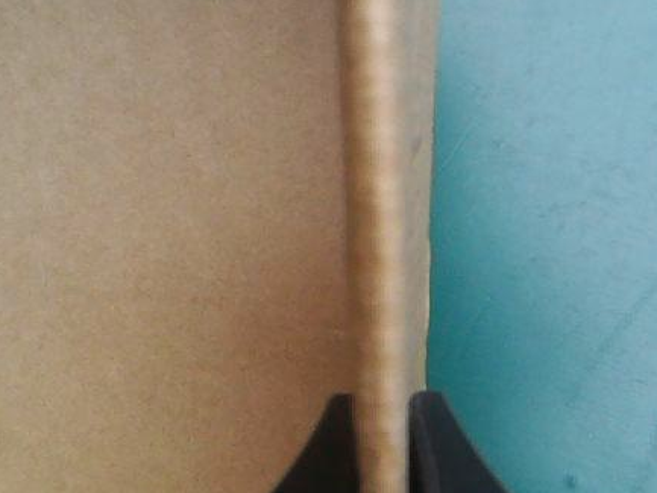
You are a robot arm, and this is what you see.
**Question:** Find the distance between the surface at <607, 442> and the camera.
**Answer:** 0.246 metres.

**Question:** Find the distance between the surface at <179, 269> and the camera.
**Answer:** 0.181 metres.

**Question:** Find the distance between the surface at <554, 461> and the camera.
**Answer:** 0.249 metres.

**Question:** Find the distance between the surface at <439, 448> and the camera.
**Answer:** 0.098 metres.

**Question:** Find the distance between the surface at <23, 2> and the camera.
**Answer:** 0.177 metres.

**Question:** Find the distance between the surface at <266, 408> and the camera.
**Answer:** 0.183 metres.

